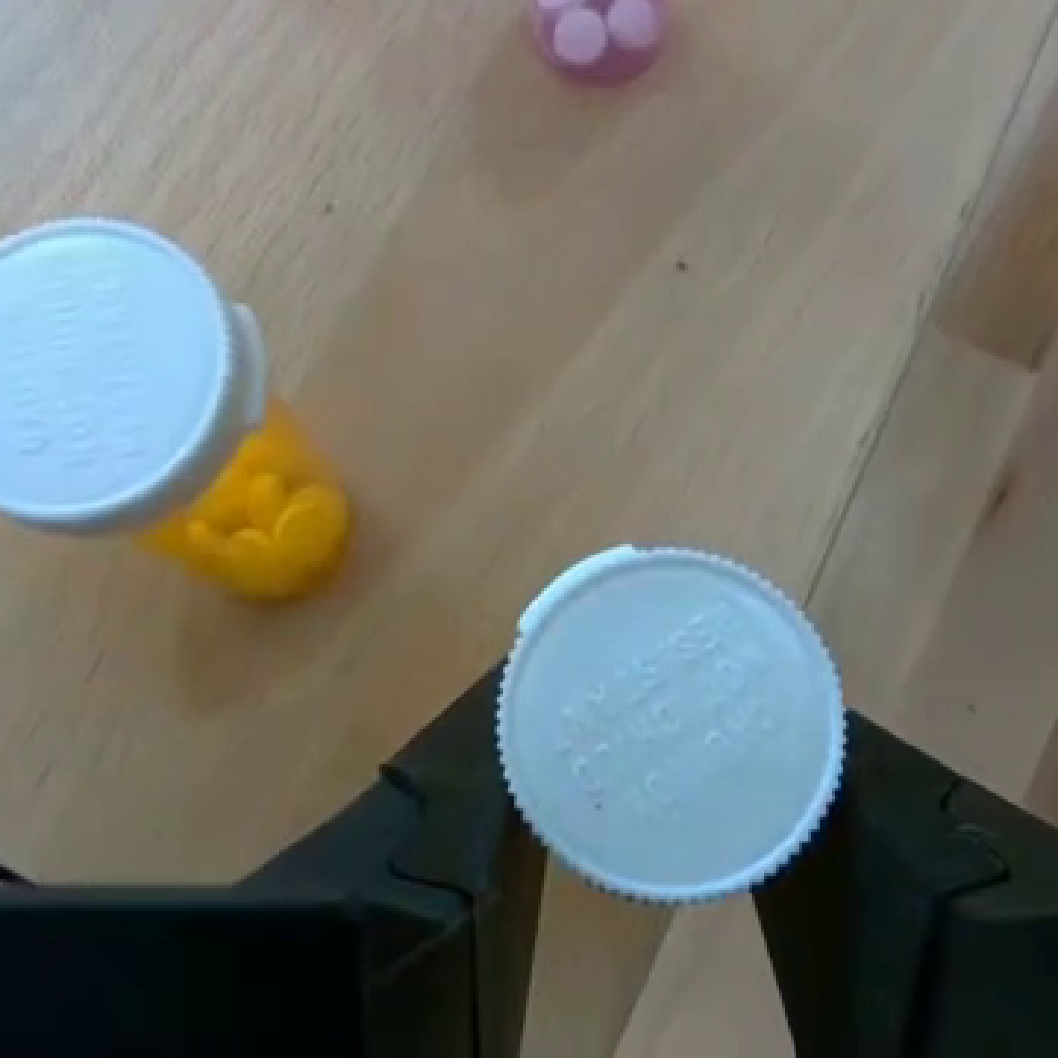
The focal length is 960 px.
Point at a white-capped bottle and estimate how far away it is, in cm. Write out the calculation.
Pixel: (677, 721)
Edges: (500, 683), (842, 768)
Span in the image = sqrt((842 - 500)**2 + (768 - 683)**2) = 352 px
Real span ~ 2.6 cm
Distance from the camera = focal length * real span / span in the image = 960 * 2.6 / 352 = 7.1 cm
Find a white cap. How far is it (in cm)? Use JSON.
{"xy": [539, 771], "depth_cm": 7.0}
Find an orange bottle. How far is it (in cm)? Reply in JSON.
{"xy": [77, 386], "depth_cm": 7.7}
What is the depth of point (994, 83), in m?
0.16
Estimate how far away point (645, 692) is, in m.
0.07
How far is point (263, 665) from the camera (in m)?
0.14
